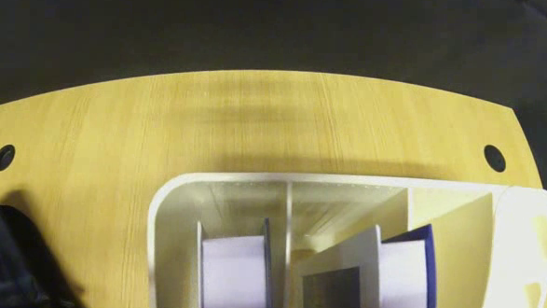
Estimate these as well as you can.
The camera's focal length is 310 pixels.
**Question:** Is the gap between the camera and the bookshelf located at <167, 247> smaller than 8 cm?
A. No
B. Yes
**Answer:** A

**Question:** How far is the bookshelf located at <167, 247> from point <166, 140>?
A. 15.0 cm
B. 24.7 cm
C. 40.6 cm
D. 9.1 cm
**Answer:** B

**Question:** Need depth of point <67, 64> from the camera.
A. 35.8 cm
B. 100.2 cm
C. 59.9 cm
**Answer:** A

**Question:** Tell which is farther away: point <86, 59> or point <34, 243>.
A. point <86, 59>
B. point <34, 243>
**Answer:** A

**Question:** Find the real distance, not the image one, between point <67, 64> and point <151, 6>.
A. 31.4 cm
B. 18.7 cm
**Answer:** B

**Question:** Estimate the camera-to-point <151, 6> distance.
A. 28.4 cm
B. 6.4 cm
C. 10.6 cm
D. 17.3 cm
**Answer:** A

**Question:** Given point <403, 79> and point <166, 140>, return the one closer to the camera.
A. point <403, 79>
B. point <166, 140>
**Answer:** B

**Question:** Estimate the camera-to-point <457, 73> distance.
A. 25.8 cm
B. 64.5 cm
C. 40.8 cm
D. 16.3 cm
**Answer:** C

